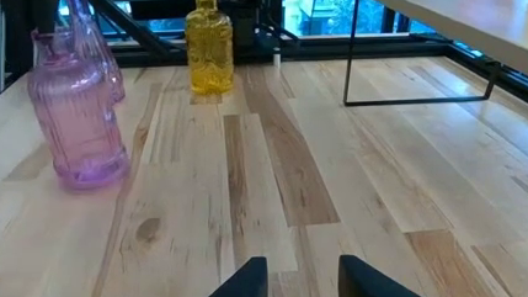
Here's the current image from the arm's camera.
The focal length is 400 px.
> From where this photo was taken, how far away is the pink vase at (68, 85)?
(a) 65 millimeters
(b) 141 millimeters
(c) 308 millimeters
(c) 308 millimeters
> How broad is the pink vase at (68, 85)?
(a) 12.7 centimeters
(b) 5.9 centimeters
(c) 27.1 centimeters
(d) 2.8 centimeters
(b) 5.9 centimeters
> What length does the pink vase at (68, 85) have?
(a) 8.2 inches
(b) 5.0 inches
(b) 5.0 inches
